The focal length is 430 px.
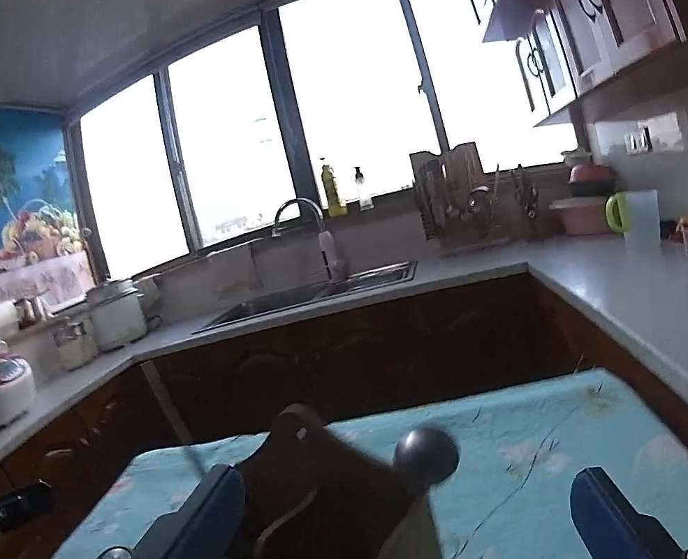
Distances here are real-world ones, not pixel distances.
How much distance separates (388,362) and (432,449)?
109.4 cm

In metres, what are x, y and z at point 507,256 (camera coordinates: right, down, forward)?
(0.521, -0.083, 1.316)

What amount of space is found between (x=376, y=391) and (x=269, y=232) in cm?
96.5

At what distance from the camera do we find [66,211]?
7.103 ft

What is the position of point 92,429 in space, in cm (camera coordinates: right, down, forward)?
(-84.9, 44.9, 118.0)

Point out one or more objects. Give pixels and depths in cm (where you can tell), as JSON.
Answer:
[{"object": "round-headed ladle", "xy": [427, 452], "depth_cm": 20.5}, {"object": "sink", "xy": [311, 287]}]

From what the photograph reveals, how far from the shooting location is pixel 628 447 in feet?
1.105

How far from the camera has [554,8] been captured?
1015 millimetres

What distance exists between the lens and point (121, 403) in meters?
1.355

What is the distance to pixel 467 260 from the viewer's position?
1.409 meters

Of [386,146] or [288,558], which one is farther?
[386,146]

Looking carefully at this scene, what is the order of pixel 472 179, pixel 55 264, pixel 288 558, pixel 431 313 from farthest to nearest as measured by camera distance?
pixel 55 264, pixel 472 179, pixel 431 313, pixel 288 558

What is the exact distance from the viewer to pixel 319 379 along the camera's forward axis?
52.52 inches

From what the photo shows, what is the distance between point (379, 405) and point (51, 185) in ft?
7.307

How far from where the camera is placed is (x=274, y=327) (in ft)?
4.423

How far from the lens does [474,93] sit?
1835 millimetres

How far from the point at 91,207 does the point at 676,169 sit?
113.38 inches

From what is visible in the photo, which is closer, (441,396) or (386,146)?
(441,396)
